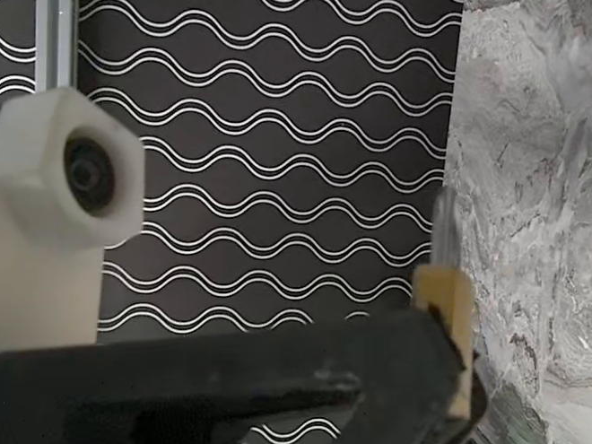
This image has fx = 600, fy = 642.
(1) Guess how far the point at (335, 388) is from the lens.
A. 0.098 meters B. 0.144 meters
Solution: A
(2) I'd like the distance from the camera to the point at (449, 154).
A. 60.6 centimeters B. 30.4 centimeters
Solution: A
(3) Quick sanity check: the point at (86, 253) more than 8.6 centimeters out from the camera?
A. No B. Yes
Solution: B
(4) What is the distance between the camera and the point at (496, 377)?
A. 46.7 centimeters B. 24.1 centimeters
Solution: A
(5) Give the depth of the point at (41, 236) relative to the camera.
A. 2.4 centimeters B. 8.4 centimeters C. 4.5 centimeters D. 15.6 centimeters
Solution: D
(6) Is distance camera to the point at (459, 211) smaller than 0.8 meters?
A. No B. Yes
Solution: B
